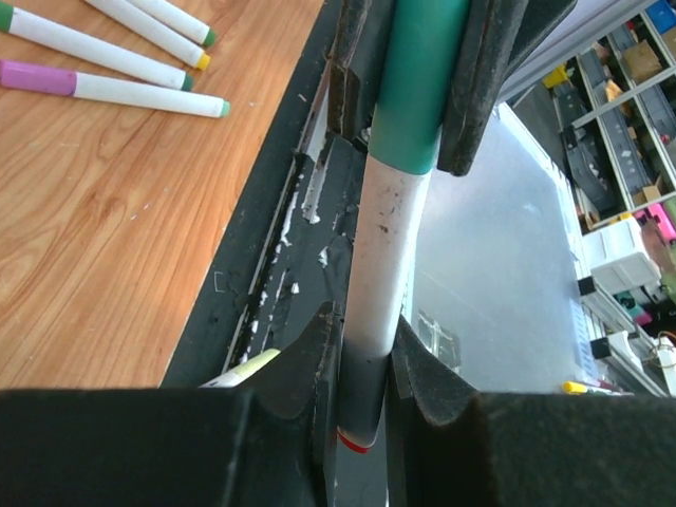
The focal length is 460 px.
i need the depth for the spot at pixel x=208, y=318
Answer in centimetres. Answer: Estimated at 25.7 cm.
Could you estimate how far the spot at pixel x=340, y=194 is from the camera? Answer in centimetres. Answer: Somewhere near 36.8 cm.
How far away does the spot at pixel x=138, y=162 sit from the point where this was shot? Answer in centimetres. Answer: Looks like 25.4 cm.
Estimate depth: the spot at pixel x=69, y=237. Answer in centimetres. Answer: I'd estimate 21.4 cm.
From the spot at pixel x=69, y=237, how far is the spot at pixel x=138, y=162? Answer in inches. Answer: About 2.4 in, straight-line.
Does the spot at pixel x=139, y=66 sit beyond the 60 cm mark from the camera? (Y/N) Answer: N
